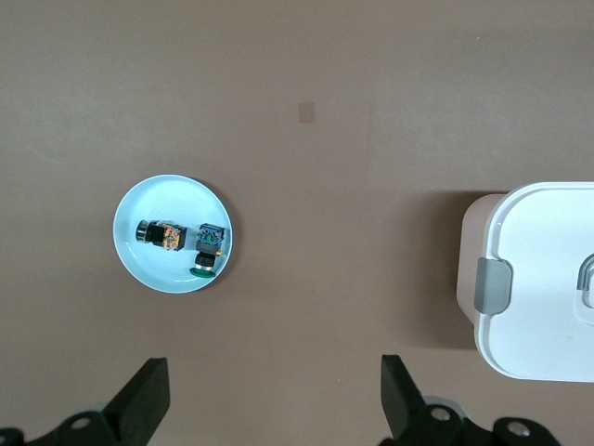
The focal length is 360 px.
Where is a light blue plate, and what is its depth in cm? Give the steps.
Location: (148, 200)
Edges: (113, 234), (232, 234)
Size in pixels = 232 - 113 = 119 px
Real size: about 18.5 cm
Depth = focal length * real size / size in pixels = 360 * 18.5 / 119 = 56.0 cm
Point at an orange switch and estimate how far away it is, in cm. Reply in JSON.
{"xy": [160, 234], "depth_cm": 53.6}
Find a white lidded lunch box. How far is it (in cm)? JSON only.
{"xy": [548, 279], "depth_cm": 40.5}
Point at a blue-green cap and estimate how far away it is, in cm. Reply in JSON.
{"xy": [210, 251], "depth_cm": 53.8}
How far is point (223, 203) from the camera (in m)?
0.556
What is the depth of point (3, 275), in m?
0.586
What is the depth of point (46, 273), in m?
0.583
